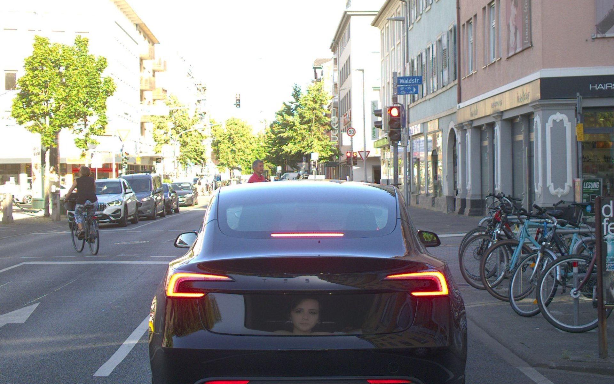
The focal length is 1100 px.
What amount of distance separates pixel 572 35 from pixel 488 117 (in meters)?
8.63

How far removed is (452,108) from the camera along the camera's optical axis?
43.9 meters

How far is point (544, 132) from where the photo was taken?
2767 centimetres

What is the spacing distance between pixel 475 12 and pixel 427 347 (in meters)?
33.8

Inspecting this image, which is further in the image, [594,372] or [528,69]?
[528,69]

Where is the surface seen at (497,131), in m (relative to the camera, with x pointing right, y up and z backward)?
(6.14, 1.81, -34.97)

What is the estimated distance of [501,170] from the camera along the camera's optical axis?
35.1 metres

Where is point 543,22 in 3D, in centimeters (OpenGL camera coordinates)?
(613, 424, -2819)

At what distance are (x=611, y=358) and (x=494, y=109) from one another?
26.6 metres

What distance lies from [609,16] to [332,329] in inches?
898

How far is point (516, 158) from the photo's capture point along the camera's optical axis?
32268 mm

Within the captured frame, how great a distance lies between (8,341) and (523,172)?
2410 centimetres

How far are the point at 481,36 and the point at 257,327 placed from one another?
110 ft

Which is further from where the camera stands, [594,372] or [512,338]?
[512,338]

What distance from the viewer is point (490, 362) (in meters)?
8.80

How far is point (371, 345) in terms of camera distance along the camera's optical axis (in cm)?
571

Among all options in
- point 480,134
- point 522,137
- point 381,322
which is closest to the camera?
point 381,322

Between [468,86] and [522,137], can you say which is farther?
[468,86]

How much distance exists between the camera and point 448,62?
4495 centimetres

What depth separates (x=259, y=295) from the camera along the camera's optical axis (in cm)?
581

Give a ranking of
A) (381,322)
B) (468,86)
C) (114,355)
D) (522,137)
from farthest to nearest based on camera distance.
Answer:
(468,86) → (522,137) → (114,355) → (381,322)

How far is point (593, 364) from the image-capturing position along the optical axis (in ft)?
27.7

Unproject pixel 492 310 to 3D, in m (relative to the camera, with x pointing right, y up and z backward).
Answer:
(2.04, -1.32, -11.88)
